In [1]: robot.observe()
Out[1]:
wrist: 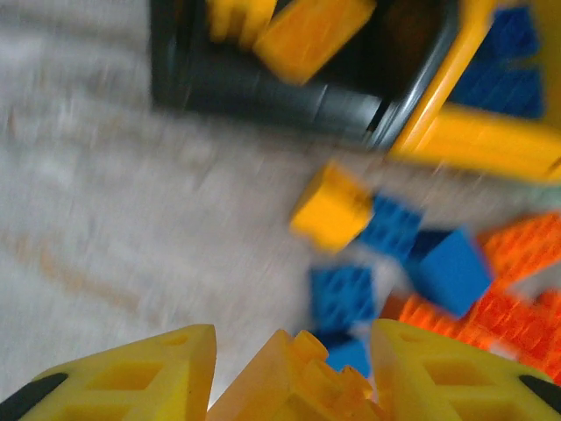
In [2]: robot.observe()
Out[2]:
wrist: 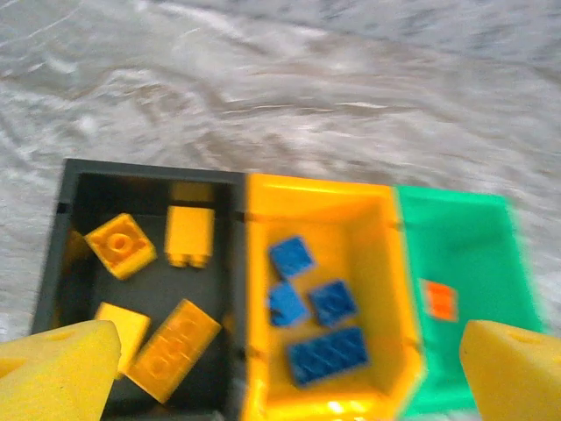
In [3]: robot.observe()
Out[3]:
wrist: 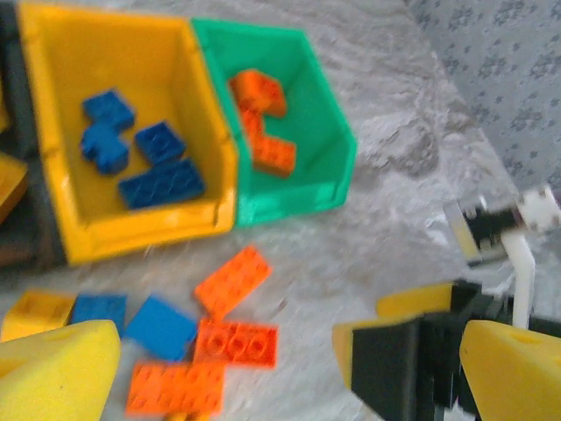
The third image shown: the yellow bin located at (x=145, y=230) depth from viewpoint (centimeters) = 25.0
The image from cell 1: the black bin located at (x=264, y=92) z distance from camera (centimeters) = 15.5
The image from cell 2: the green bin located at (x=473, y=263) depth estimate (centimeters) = 33.6
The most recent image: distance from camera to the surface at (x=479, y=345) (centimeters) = 8.5
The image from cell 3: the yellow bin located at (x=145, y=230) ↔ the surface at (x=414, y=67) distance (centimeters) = 51.5
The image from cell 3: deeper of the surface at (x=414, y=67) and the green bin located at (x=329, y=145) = surface at (x=414, y=67)
